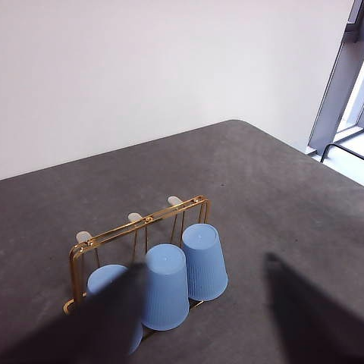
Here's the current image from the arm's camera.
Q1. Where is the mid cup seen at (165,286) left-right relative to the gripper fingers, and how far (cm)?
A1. 6 centimetres to the left, approximately.

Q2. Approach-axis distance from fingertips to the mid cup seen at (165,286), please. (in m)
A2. Still 0.28 metres.

